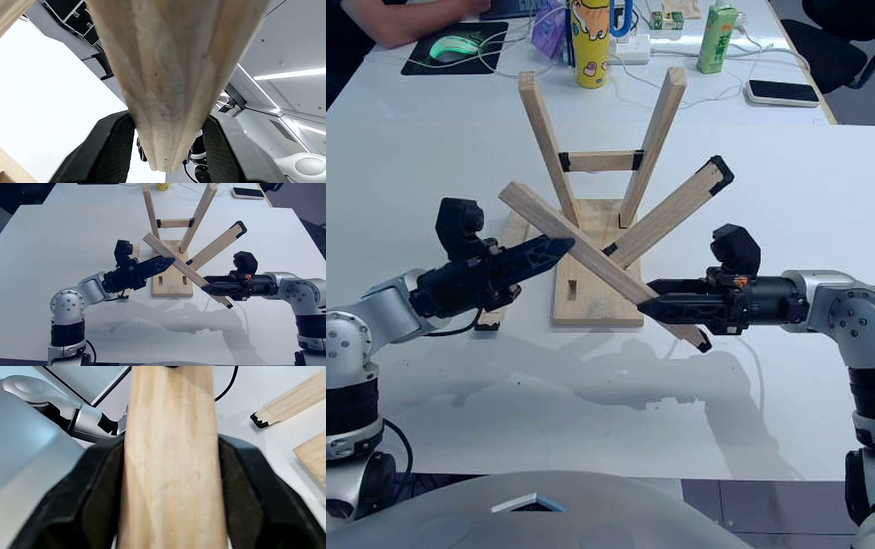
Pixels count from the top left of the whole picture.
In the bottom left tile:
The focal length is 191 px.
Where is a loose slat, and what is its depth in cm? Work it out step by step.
Pixel: (305, 396)
Endpoints: (307, 380), (320, 401)
Span in the image = sqrt((320 - 307)^2 + (401 - 380)^2) = 25 px
Physical span ≈ 3.5 cm
Distance from the camera = focal length * physical span / span in the image = 191 * 3.5 / 25 = 26.7 cm
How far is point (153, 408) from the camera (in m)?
0.09
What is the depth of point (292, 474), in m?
0.22
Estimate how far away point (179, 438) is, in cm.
8.1
